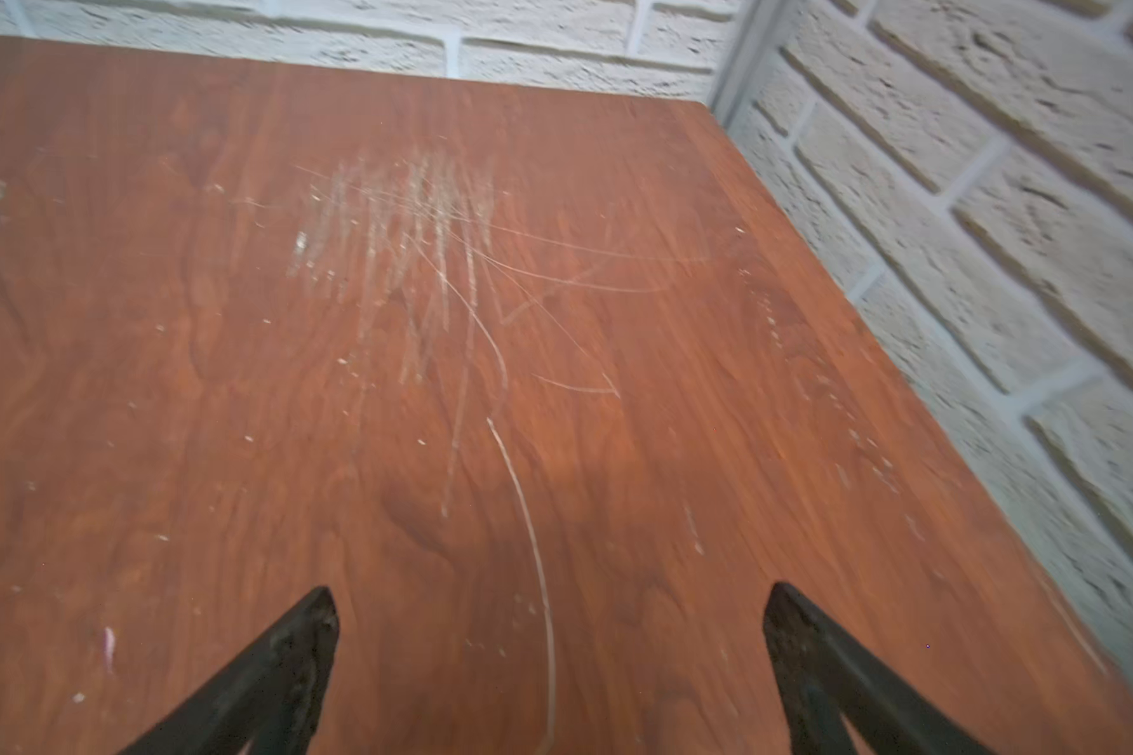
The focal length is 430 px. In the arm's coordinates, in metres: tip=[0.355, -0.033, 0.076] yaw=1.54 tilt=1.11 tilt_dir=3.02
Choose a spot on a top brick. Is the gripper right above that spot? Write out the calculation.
Top brick: pixel (970, 28)
Where the gripper would land: (515, 647)
Offset right in the picture ≈ 0.252 m
Offset up in the picture ≈ 0.303 m
Picture right, in the arm's axes = (cos(yaw), sin(yaw)) = (cos(1.54), sin(1.54)) = (0.031, 1.000)
Picture up, in the arm's axes = (-sin(yaw), cos(yaw)) = (-1.000, 0.031)
Move = offset right · picture right + offset up · picture up = 0.252 · (0.031, 1.000) + 0.303 · (-1.000, 0.031) = (-0.295, 0.261) m
Goal = tip + move = (0.355, -0.033) + (-0.295, 0.261) = (0.060, 0.228) m
Distance to move = √((-0.295)² + 0.261²) = 0.394 m
Lined up (within 0.02 m)? 0.394 ≥ 0.02, so no
